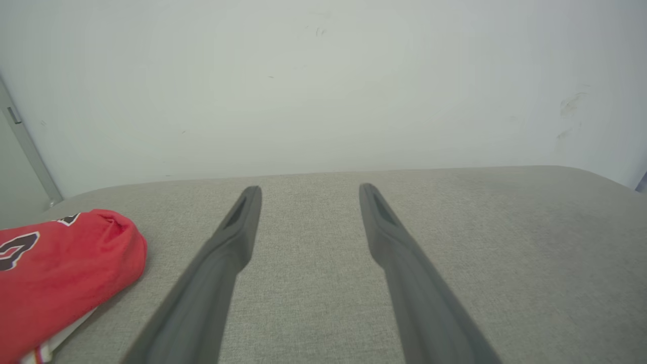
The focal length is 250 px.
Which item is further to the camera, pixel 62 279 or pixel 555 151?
pixel 555 151

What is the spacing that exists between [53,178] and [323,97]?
67.8 centimetres

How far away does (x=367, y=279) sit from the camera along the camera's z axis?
24.5 centimetres

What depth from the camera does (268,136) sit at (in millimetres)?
594

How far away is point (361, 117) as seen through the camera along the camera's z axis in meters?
0.602

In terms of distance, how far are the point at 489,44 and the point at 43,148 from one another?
1063 mm

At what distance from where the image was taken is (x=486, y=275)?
0.825 feet

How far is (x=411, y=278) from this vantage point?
0.209 ft

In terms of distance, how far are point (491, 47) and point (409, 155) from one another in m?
0.316

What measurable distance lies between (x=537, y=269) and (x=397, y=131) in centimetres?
43.1

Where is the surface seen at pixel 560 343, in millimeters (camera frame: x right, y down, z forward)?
(202, 143, 193)

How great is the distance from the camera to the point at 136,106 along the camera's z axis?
52.5 centimetres

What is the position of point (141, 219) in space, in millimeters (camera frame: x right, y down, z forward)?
(-243, 61, 330)

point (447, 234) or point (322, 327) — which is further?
point (447, 234)

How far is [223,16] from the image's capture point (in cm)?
47.5

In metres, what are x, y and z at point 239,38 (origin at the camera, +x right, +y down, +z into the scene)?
(-0.165, -0.275, 0.496)

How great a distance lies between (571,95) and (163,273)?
3.327 feet

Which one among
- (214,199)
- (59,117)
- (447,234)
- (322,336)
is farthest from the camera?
(59,117)

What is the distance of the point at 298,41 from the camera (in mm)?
513

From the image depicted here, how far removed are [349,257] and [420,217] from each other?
128 mm

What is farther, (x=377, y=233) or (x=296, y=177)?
(x=296, y=177)

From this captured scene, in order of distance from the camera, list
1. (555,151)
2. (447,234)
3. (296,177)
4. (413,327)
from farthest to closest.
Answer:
(555,151)
(296,177)
(447,234)
(413,327)

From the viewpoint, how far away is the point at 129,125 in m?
0.540
